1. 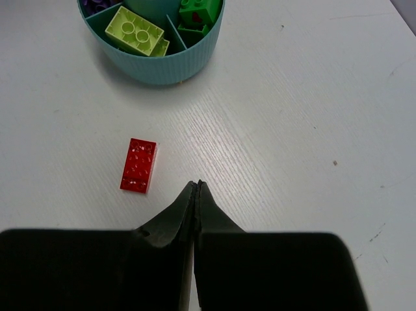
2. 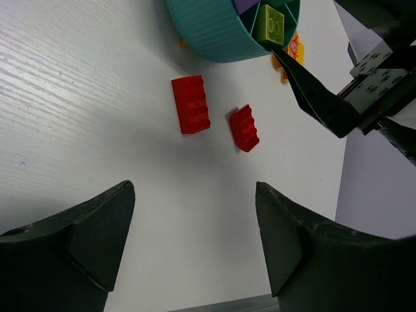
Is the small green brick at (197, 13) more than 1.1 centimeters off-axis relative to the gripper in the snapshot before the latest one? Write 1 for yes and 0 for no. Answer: 1
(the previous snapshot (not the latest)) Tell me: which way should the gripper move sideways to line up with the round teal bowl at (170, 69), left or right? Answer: left
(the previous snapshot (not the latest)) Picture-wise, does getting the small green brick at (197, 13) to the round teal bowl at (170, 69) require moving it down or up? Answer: down
